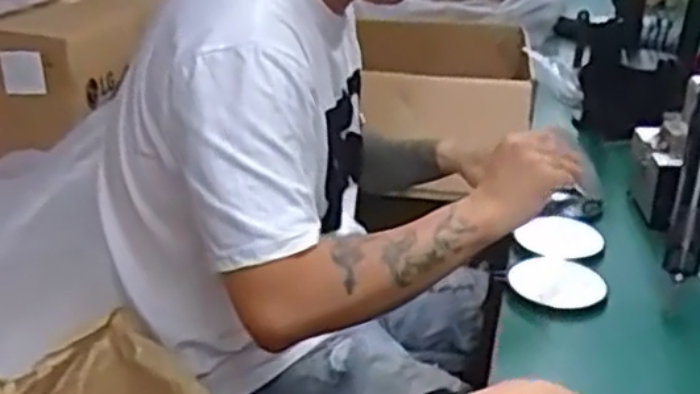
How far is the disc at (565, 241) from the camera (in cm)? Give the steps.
Edge pixels: (514, 232), (604, 245)
Real size ≈ 10.3 cm
Apparent size = √((604 - 514)² + (245 - 232)²) = 91 px
Focal length ≈ 870 px
Distance = focal length · real size / apparent size = 870 · 10.3 / 91 = 98.5 cm
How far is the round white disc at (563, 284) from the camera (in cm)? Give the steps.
Edge pixels: (506, 279), (607, 292)
Real size ≈ 10.3 cm
Apparent size = √((607 - 506)² + (292 - 279)²) = 102 px
Distance = focal length · real size / apparent size = 870 · 10.3 / 102 = 87.9 cm
